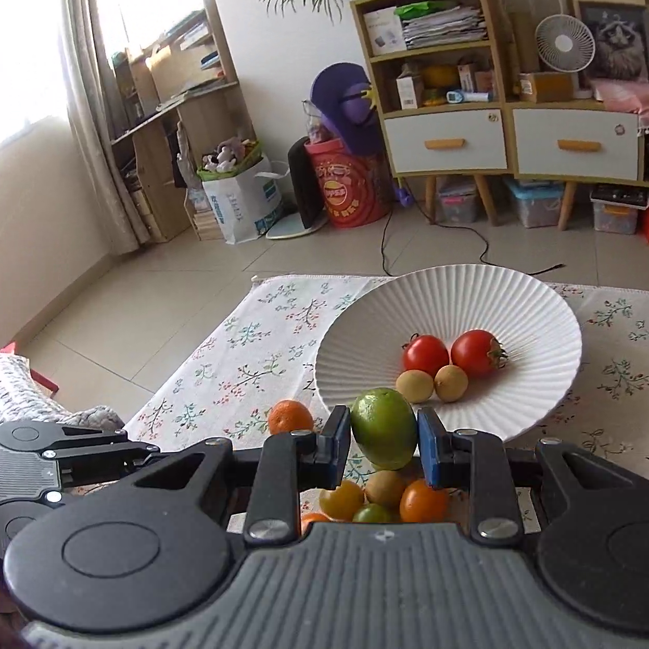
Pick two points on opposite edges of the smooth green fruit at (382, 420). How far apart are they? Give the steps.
Physical size ≈ 3.0 cm
Endpoints: (372, 389), (398, 469)
Size in the image = √((398 - 372)² + (469 - 389)²) = 84 px
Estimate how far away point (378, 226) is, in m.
1.340
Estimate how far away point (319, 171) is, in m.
1.300
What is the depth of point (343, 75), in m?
1.093
